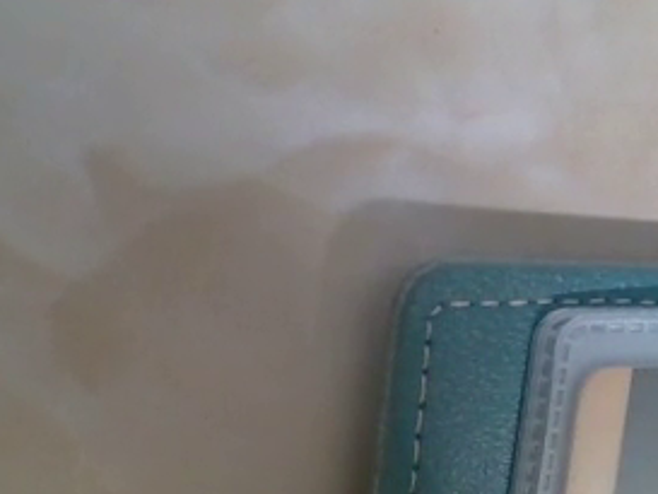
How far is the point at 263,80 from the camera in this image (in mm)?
81

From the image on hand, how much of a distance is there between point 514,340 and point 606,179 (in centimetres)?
2.0

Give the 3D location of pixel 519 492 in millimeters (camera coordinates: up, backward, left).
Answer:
(-23, -88, -18)

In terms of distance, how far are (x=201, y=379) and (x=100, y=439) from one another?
0.033ft

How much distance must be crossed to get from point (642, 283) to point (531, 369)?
14mm

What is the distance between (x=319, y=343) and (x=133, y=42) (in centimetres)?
3.1

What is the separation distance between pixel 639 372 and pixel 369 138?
0.034m

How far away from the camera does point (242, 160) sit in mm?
81

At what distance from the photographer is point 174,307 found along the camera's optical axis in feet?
0.267

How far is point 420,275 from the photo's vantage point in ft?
0.280

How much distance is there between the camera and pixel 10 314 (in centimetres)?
7.7

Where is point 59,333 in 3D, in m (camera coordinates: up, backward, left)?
(-0.007, -0.079, 0.022)

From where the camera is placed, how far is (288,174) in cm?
8.3

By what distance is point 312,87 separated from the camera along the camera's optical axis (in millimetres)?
82

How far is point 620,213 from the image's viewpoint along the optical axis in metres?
0.096

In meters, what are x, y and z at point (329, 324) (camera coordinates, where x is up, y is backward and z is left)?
(-0.007, -0.087, 0.000)

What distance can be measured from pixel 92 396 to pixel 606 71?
5.7 centimetres

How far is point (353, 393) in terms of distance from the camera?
89 mm
